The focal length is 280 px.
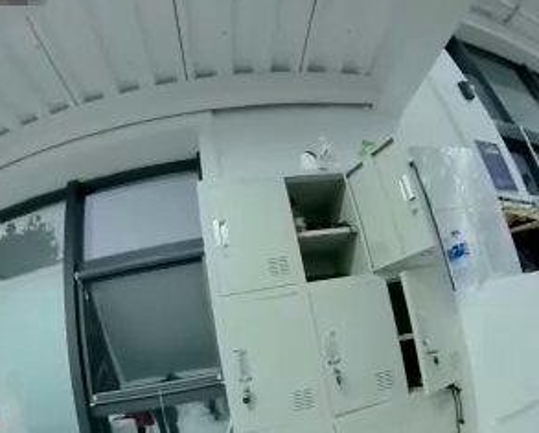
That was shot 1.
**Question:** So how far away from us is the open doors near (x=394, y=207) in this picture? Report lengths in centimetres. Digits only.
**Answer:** 92

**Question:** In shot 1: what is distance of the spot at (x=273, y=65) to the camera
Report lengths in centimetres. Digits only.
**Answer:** 187

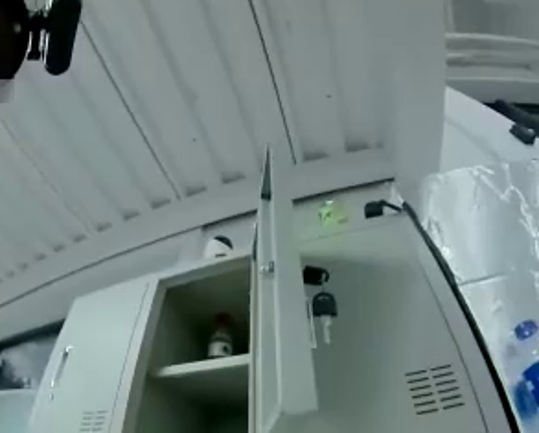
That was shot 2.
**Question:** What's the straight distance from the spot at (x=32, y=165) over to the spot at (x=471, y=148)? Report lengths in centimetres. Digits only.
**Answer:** 273

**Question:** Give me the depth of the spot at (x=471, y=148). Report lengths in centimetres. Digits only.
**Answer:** 165

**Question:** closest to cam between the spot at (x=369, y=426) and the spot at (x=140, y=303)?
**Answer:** spot at (x=369, y=426)

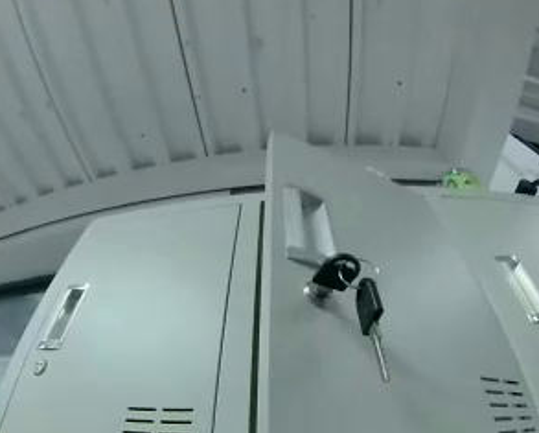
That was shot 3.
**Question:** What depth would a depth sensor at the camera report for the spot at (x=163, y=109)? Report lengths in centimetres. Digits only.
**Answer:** 140

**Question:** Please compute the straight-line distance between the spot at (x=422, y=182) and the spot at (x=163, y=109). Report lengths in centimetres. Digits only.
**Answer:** 135

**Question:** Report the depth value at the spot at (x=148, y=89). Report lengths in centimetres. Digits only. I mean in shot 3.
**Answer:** 134

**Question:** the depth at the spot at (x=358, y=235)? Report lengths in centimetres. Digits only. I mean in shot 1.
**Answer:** 106

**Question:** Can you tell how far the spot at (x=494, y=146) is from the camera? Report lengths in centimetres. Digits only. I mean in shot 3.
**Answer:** 118

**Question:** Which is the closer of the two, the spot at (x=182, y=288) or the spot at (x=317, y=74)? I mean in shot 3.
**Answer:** spot at (x=182, y=288)

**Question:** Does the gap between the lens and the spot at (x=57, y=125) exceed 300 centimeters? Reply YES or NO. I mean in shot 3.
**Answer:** NO

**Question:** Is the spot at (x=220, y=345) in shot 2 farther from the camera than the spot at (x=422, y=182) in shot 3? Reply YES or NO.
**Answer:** NO

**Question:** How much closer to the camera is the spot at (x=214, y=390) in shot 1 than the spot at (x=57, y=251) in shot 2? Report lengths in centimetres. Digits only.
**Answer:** 62

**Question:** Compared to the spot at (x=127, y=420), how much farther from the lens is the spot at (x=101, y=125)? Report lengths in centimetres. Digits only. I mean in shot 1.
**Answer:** 45

